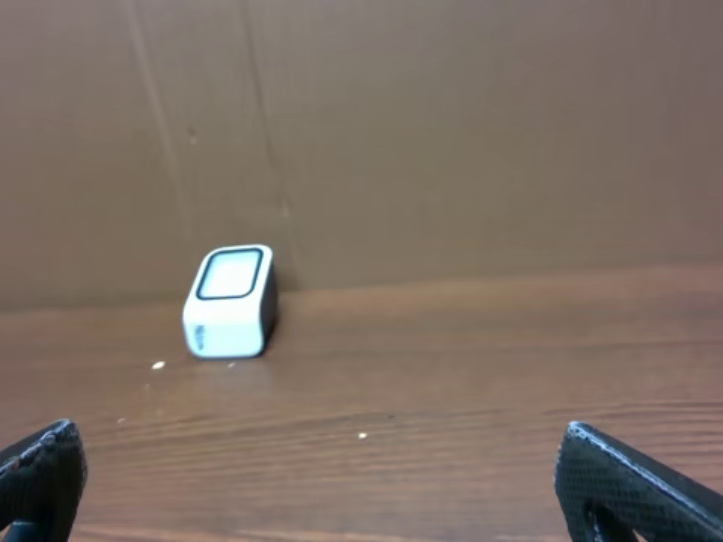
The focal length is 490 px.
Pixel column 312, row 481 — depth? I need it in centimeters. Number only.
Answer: 36.8
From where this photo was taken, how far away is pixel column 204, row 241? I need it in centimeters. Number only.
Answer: 67.0
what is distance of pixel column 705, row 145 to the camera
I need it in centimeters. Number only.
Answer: 56.6
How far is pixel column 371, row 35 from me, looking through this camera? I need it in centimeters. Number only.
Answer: 54.5
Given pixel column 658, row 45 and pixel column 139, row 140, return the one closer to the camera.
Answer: pixel column 658, row 45
